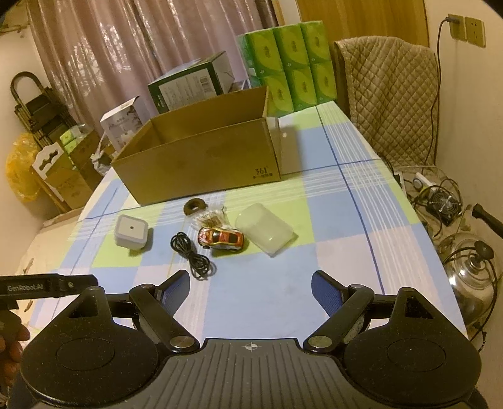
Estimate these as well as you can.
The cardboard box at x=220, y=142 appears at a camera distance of 382 millimeters.
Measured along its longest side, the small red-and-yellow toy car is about 67 millimeters.
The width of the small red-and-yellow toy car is 29 millimeters.
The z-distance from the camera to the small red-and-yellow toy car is 330 millimeters.
